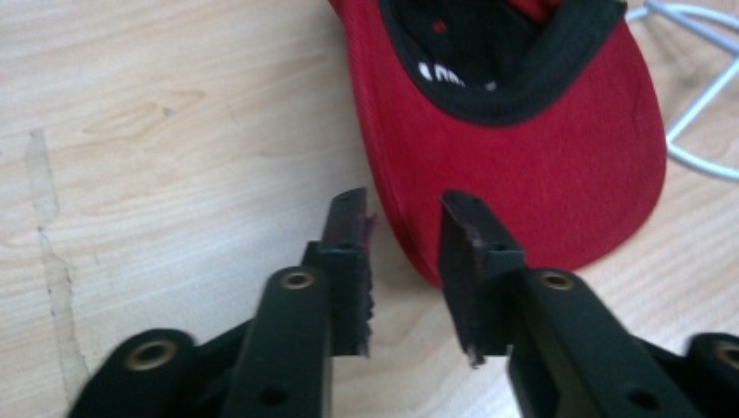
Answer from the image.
Report the depth value at the cap seen at (541, 175). In centimetres, please. Return JSON.
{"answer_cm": 19.0}

What depth does the camera see the point at (466, 75) at, in centimetres? Return JSON.
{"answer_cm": 20.5}

So how far away from us is the point at (159, 168) in this picture, in centimetres? Return JSON.
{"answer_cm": 18.4}

Calculate the distance from the point at (649, 188) to the cap seen at (541, 175). In centimetres, please. Return JSON.
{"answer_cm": 5.7}

What depth would a depth sensor at the camera report for the point at (492, 46), in centimetres? Return JSON.
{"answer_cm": 21.1}

